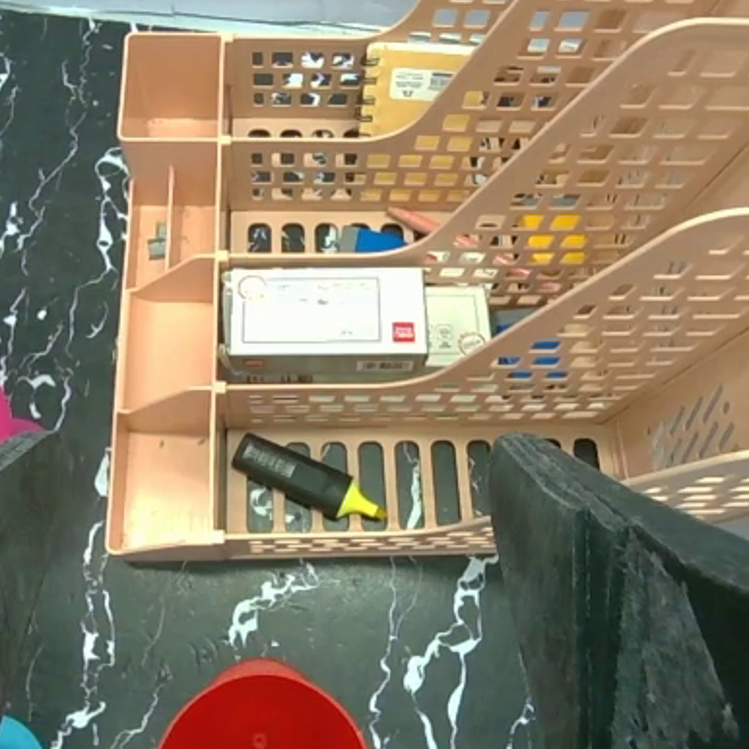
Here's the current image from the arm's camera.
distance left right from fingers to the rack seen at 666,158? right by 7.2 inches
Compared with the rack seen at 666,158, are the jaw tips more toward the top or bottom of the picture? bottom
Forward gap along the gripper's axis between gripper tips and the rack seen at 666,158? 8.7 inches
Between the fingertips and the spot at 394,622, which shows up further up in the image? the fingertips
